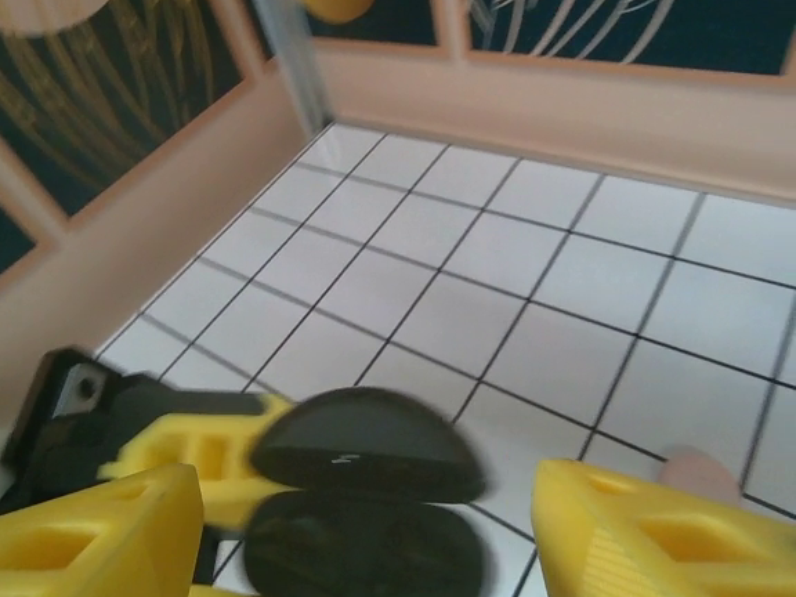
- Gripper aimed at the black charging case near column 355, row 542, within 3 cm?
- Yes.
